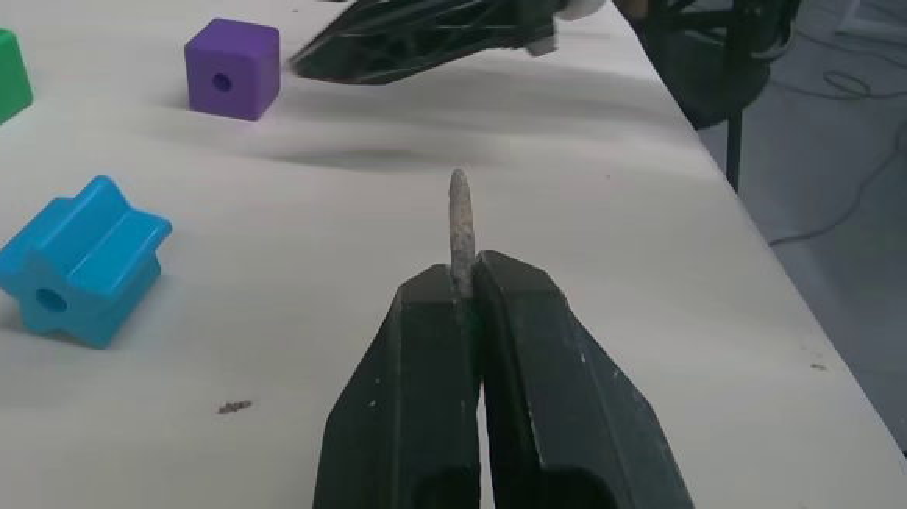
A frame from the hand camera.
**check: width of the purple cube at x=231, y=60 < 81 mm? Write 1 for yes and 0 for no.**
1

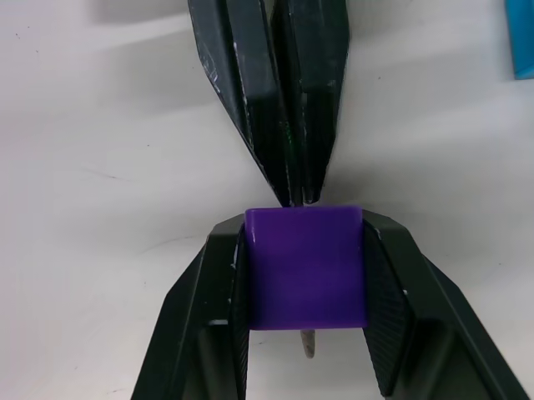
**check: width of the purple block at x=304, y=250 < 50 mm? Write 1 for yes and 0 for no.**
1

